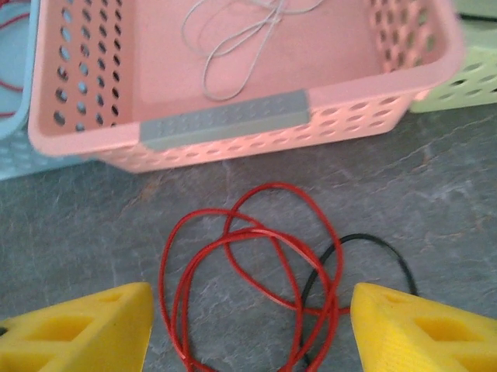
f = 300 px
- Is the blue basket at [19, 159] within a radius of 40 centimetres around the gripper fingertips? Yes or no?
- yes
- Determine if the end effector, advanced 8 centimetres along its pointing direction, would still be short of the pink plastic basket at [342, 69]. Yes or no?
- yes
- In the wrist camera image, what side-to-side and up-down translation aligns the tool tip with the pink plastic basket at [342, 69]?
- 6.5 centimetres to the right and 5.1 centimetres up should do it.
